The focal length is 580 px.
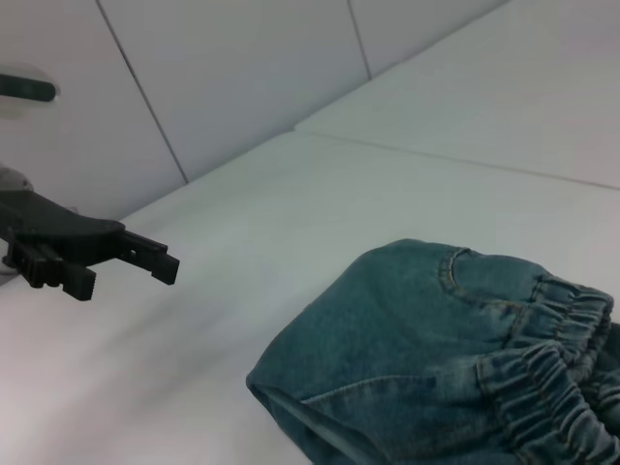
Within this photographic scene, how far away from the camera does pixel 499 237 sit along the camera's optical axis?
51.6 centimetres

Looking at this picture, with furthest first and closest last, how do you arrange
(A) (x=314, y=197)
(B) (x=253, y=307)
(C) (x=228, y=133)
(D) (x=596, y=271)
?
(C) (x=228, y=133) > (A) (x=314, y=197) > (B) (x=253, y=307) > (D) (x=596, y=271)

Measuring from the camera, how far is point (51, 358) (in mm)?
600

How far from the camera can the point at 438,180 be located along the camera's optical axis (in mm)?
646

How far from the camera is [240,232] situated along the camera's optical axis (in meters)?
0.706

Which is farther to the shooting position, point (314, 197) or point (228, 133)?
point (228, 133)

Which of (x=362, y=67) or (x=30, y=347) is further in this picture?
(x=362, y=67)

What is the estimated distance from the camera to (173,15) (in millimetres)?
831

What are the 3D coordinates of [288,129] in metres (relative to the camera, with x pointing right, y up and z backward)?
(-0.047, 0.176, -0.985)

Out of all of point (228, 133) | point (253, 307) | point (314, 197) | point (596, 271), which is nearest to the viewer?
point (596, 271)

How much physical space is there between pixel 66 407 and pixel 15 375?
0.112 m

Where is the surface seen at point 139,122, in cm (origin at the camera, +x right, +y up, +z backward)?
(-25.4, 16.1, -85.2)

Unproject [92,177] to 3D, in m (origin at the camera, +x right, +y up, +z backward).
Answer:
(-0.319, 0.080, -0.842)

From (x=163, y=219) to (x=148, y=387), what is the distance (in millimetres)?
369

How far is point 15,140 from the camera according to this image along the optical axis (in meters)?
0.775

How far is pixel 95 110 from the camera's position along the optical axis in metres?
0.815

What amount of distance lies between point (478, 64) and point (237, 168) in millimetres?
415

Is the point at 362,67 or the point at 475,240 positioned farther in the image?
the point at 362,67

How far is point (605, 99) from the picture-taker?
67.8 centimetres

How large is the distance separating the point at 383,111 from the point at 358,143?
0.365ft

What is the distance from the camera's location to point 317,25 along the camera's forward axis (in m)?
0.956

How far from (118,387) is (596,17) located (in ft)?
2.902

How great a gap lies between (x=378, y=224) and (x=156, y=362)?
0.256 metres
